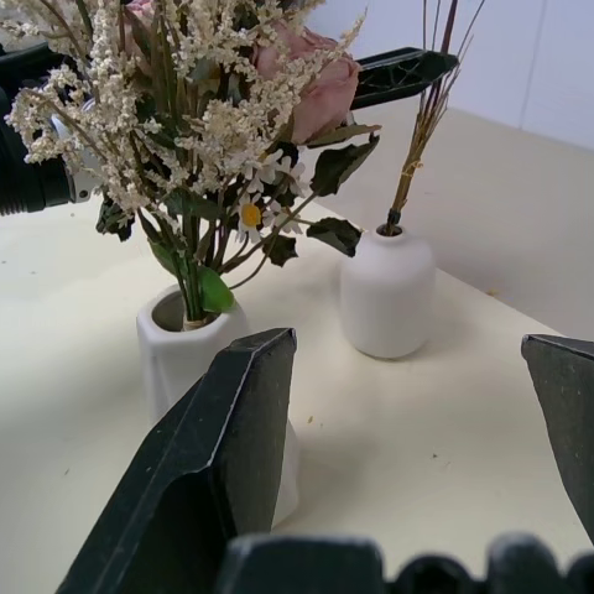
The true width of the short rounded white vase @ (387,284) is 6.7 cm.
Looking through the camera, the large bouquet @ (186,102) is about 15.7 cm away.
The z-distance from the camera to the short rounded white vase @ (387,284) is 33.9 cm.
